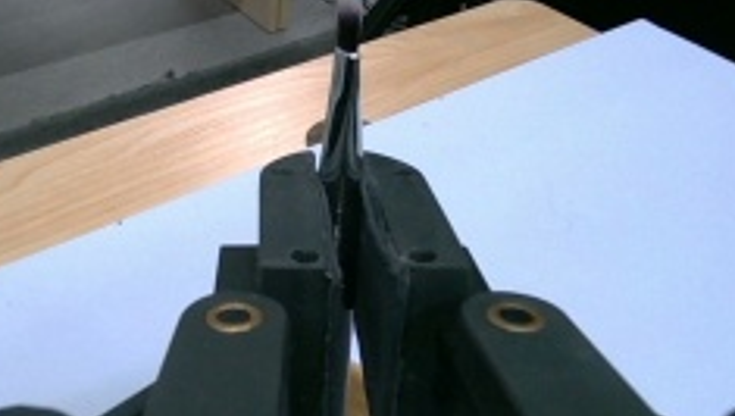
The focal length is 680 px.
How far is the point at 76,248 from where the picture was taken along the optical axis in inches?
11.07

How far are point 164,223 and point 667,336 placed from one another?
21.4 cm

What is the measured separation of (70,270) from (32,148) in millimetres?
1115

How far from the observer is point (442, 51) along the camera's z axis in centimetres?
48.0

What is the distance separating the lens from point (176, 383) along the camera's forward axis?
6.1cm

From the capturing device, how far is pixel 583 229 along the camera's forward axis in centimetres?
33.3

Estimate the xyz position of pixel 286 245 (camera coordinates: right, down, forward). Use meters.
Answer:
(-0.010, 0.005, 0.084)

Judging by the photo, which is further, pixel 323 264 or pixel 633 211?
pixel 633 211

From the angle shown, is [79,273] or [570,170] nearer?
[79,273]

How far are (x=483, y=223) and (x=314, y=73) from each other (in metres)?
0.172

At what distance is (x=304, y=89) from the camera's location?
0.426 m

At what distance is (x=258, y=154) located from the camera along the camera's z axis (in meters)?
0.373

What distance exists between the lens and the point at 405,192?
9.8 centimetres

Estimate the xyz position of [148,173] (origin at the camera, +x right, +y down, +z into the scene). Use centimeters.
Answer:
(-11.7, -1.8, 35.1)

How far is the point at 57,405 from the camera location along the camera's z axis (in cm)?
22.8

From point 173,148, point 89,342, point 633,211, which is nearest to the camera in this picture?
point 89,342

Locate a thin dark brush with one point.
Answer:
(345, 92)

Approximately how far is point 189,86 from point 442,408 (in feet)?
4.816
